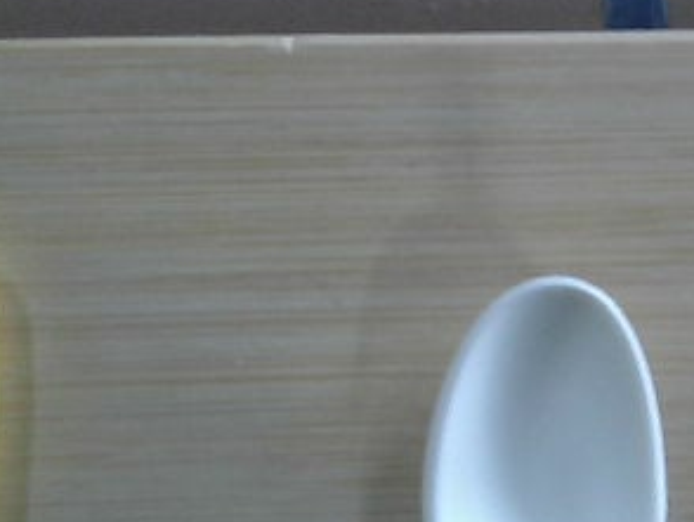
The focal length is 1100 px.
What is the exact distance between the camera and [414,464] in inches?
6.42

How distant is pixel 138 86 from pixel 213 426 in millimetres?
51

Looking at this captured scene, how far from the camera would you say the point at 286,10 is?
0.581 ft

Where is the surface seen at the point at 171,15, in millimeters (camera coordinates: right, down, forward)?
(-28, -39, 179)

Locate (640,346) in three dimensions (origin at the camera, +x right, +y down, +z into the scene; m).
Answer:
(0.044, 0.013, 0.160)

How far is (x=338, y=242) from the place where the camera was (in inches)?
6.42

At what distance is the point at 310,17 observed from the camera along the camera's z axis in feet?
0.580

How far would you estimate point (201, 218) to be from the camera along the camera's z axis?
16.5 cm

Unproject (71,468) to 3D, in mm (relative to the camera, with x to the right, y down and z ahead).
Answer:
(-40, 30, 167)

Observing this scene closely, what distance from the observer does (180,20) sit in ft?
0.586

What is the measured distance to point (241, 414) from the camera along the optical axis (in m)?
0.165

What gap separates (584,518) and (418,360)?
33 millimetres

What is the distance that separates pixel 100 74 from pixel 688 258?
0.091 metres

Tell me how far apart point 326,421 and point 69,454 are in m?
0.038

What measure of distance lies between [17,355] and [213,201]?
0.036 m

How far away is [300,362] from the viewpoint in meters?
0.164

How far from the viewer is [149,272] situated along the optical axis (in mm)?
165

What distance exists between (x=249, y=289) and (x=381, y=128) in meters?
0.031
